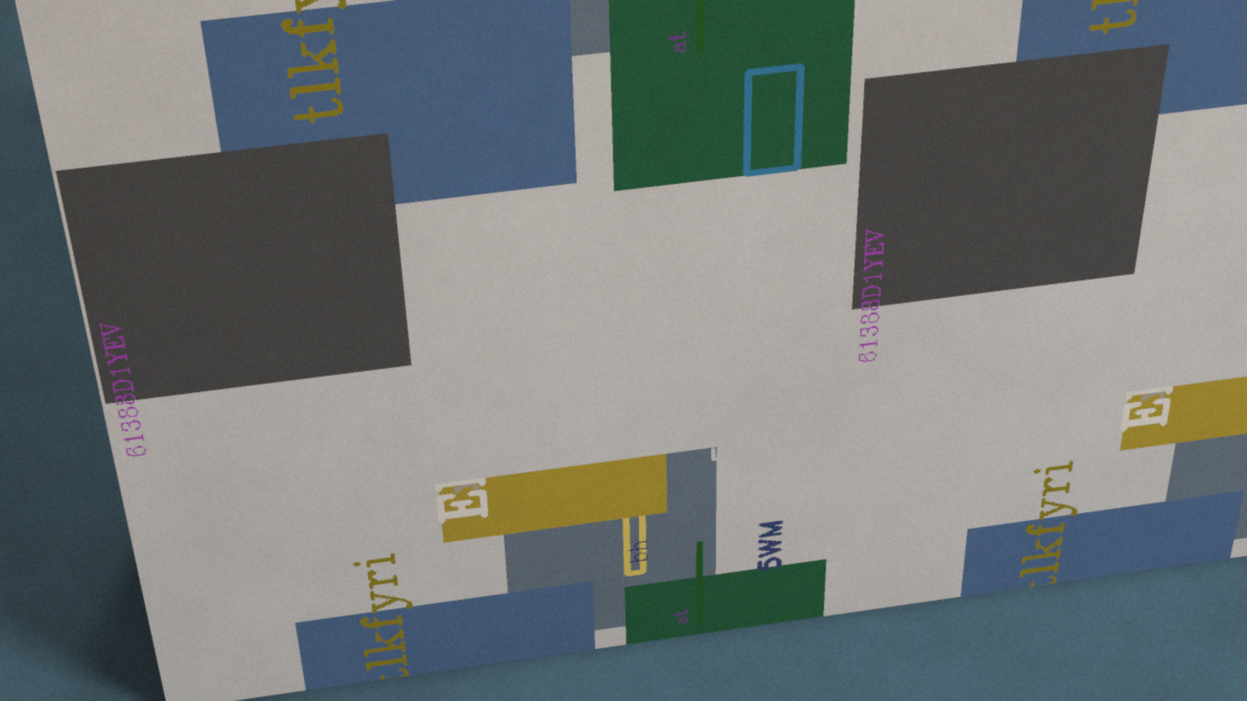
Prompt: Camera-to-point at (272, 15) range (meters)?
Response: 0.331 meters

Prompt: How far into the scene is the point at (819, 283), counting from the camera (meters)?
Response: 0.380 meters

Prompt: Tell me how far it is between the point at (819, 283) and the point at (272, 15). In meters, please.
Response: 0.104 meters

